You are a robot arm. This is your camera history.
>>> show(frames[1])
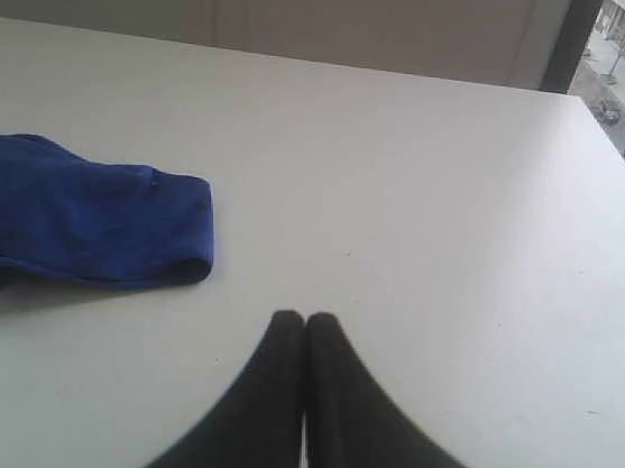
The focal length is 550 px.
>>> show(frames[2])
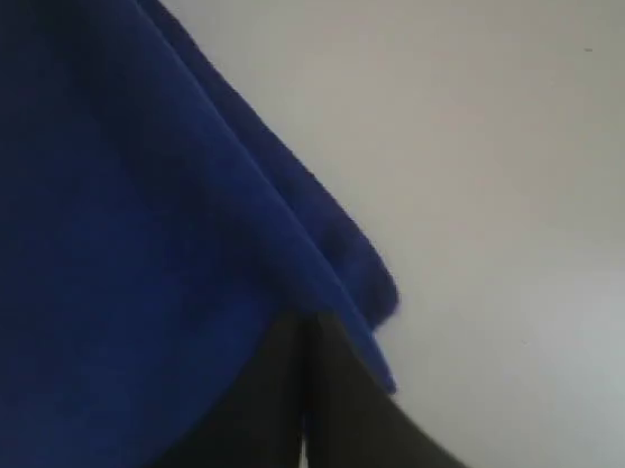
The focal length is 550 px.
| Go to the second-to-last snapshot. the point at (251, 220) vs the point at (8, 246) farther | the point at (251, 220) |
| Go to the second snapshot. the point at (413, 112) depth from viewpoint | 9in |
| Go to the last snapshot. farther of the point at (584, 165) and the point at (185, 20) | the point at (584, 165) |
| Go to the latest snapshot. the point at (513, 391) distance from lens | 9in |
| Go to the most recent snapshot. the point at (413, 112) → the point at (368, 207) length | 2in |
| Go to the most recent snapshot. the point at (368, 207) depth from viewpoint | 9in |
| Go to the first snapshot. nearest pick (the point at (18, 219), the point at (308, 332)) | the point at (308, 332) |
